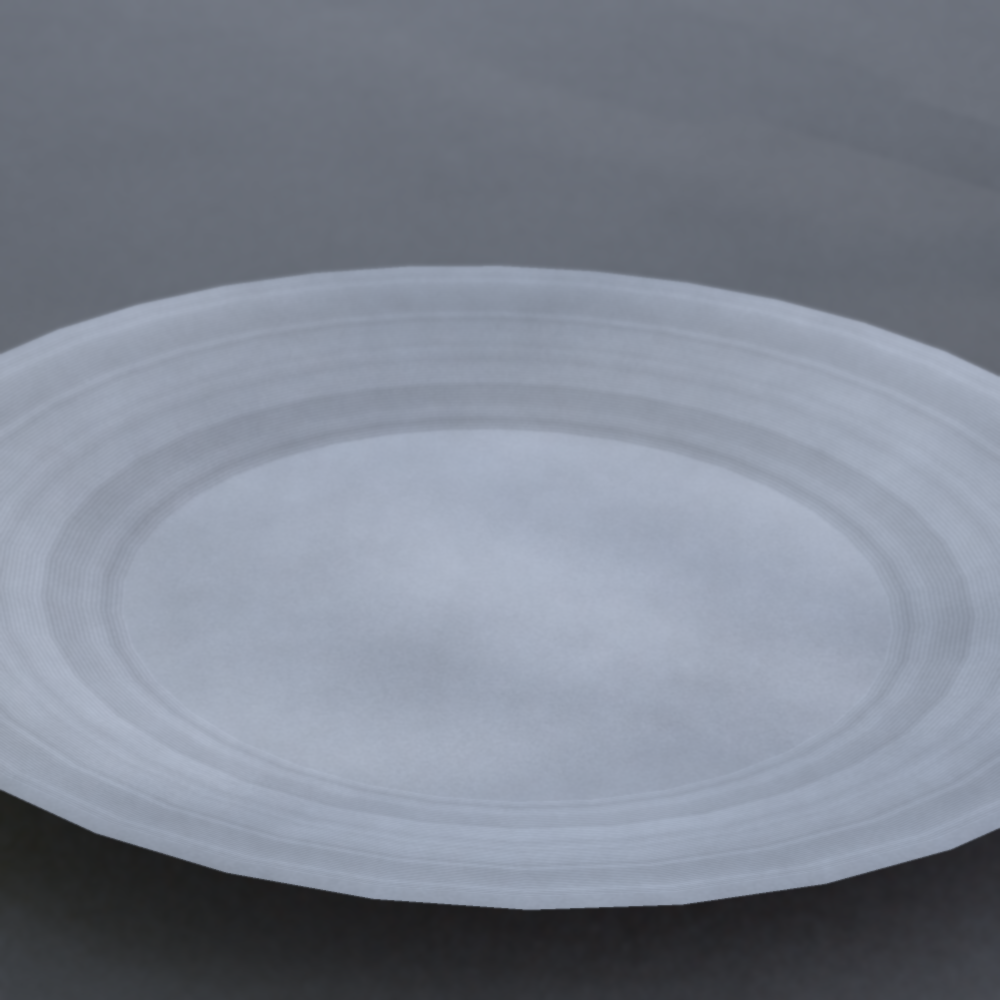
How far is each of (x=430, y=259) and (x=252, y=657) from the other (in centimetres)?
21.3

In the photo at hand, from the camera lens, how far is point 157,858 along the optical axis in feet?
1.250

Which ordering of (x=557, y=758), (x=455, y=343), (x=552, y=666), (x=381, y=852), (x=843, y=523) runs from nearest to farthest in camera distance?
(x=381, y=852) < (x=557, y=758) < (x=552, y=666) < (x=843, y=523) < (x=455, y=343)

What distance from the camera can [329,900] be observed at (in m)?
0.373

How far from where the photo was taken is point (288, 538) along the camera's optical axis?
471 millimetres

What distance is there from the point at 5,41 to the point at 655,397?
0.348 m

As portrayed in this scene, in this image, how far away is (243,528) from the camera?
0.474 metres

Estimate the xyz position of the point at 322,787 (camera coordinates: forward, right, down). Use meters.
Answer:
(0.389, -0.029, 0.046)

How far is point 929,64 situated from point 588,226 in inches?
7.99

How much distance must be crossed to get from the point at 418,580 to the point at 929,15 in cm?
46.7

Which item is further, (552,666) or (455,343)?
(455,343)

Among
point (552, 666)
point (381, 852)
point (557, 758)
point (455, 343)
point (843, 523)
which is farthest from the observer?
point (455, 343)

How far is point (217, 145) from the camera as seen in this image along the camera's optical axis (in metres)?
0.697

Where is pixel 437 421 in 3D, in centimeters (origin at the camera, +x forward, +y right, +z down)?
(52.0, -1.3, -1.7)

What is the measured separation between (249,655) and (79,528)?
5.4 centimetres

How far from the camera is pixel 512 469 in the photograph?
0.502 meters

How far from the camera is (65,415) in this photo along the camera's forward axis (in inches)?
19.42

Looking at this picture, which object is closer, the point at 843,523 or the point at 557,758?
the point at 557,758

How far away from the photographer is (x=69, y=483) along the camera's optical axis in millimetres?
476

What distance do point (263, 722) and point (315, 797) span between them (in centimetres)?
3.1

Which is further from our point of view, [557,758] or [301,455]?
[301,455]

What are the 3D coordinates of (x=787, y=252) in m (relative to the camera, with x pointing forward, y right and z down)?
(0.634, 0.075, -0.065)

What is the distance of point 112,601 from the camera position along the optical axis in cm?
44.5
